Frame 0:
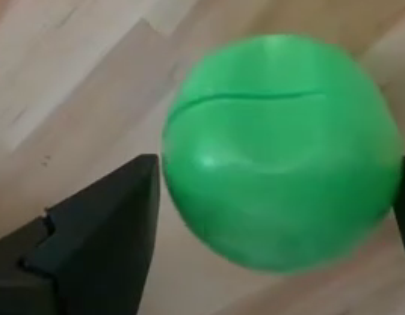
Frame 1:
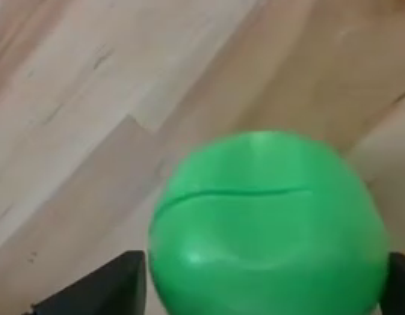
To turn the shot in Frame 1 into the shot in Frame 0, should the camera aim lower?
yes
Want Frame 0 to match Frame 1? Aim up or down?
up
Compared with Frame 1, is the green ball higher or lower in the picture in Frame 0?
higher
